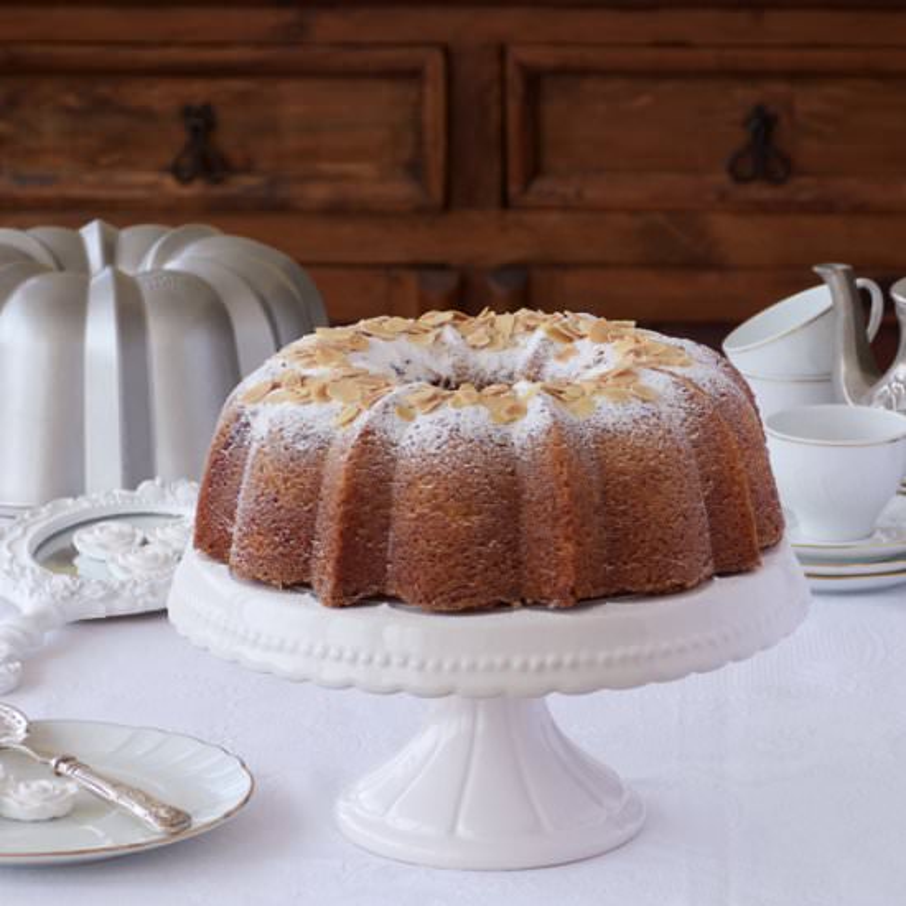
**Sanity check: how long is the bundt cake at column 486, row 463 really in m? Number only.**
0.23

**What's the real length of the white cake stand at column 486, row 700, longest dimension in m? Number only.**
0.26

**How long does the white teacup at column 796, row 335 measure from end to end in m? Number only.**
0.10

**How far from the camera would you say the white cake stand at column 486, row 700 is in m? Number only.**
1.23

